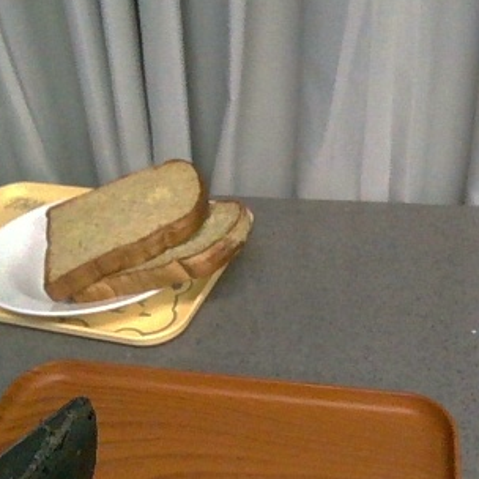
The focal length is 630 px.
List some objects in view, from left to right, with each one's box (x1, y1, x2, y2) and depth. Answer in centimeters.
- bread slice: [44, 161, 210, 301]; 50.5 cm
- bread slice: [72, 202, 252, 303]; 55.5 cm

